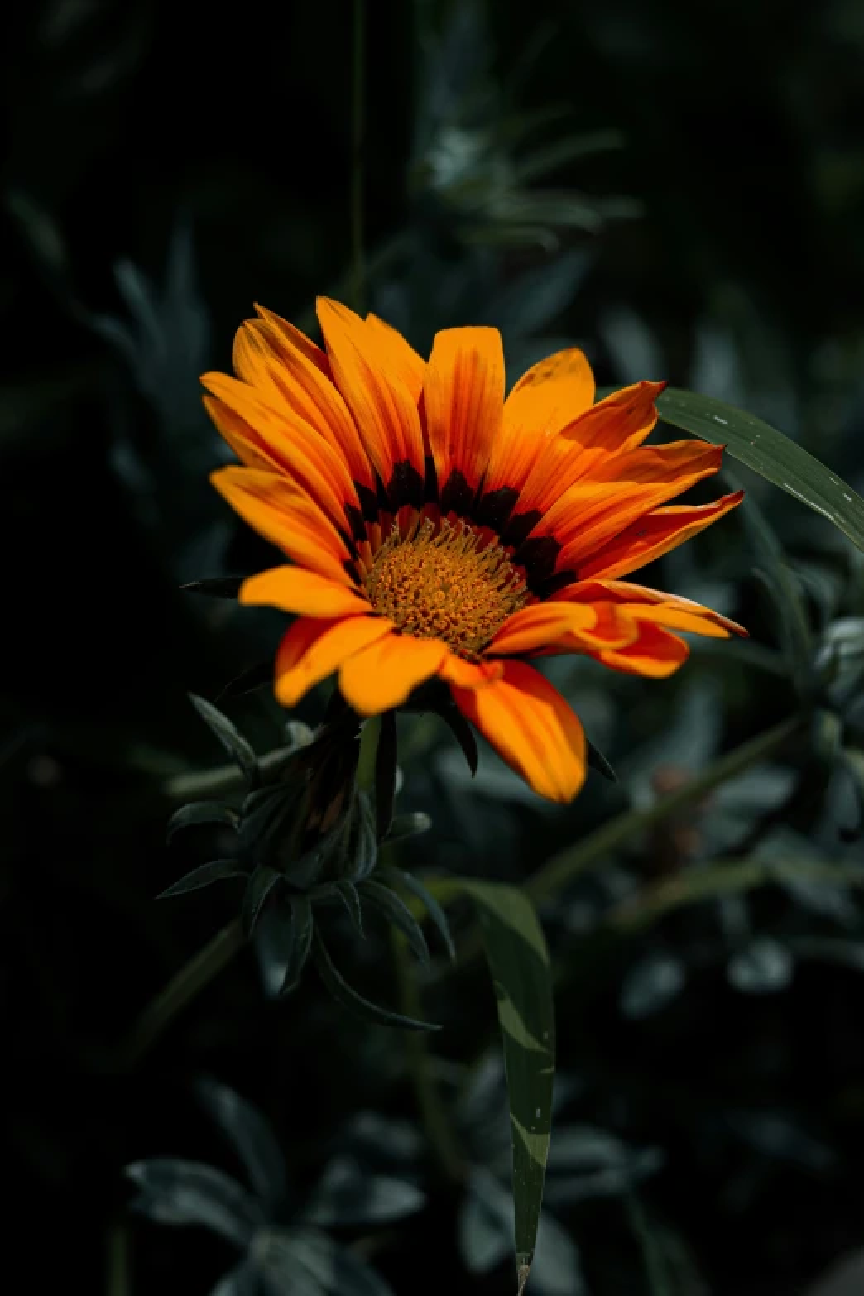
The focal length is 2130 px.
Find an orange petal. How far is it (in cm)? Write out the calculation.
Position in the image: (376, 399)
Edge pixels: (328, 298), (419, 507)
Size in pixels = sqrt((419 - 328)^2 + (507 - 298)^2) = 228 px
True size ≈ 3.0 cm
Depth = focal length * true size / size in pixels = 2130 * 3.0 / 228 = 28.0 cm
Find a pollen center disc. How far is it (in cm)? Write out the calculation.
Position in the image: (446, 585)
Edge pixels: (373, 563), (522, 606)
Size in pixels = sqrt((522 - 373)^2 + (606 - 563)^2) = 155 px
True size ≈ 2.1 cm
Depth = focal length * true size / size in pixels = 2130 * 2.1 / 155 = 28.9 cm
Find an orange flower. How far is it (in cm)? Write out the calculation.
Position in the image: (456, 522)
Edge pixels: (207, 383), (684, 656)
Size in pixels = sqrt((684 - 207)^2 + (656 - 383)^2) = 550 px
True size ≈ 7.2 cm
Depth = focal length * true size / size in pixels = 2130 * 7.2 / 550 = 27.9 cm
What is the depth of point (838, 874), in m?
0.403
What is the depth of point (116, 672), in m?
0.401
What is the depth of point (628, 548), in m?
0.278
